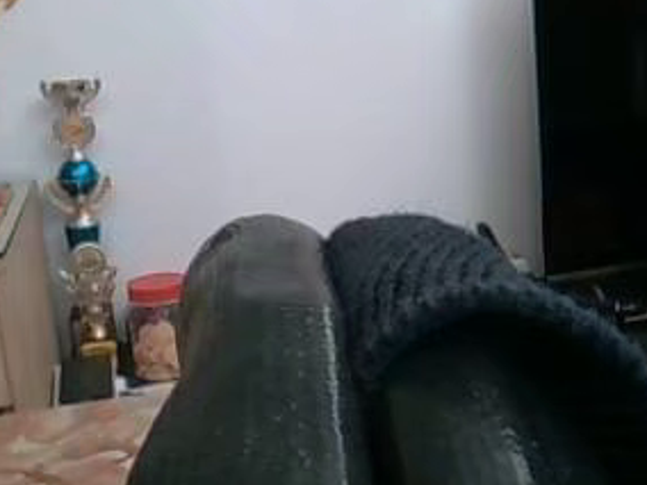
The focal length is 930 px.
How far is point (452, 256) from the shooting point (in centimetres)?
7.5

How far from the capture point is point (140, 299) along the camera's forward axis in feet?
4.32

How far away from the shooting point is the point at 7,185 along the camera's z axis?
1368 mm

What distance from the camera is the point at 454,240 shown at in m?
0.08

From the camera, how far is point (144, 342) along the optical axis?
4.452ft

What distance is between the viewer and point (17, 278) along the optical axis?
3.318 ft

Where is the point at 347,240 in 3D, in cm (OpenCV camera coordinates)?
(0.2, 0.0, 8.7)

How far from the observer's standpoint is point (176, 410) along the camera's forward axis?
0.07 meters

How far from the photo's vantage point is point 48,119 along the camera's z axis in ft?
4.58

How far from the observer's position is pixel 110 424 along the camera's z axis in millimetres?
868

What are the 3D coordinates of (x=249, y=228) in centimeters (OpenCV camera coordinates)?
(-0.8, -0.1, 9.4)

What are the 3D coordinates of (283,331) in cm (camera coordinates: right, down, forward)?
(-0.3, 0.7, 7.0)
